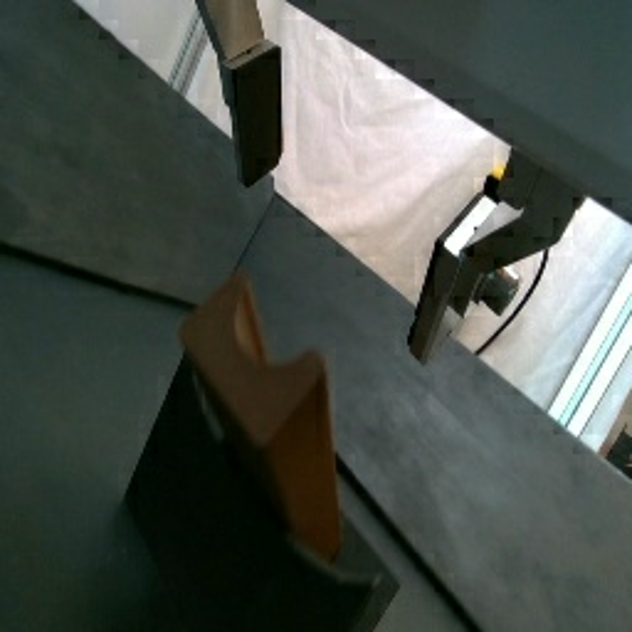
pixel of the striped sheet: Striped sheet not found
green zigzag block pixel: Not found
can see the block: True
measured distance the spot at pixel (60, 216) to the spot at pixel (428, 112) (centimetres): 55.6
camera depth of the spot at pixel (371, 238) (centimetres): 63.0
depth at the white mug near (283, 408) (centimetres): No white mug in this image
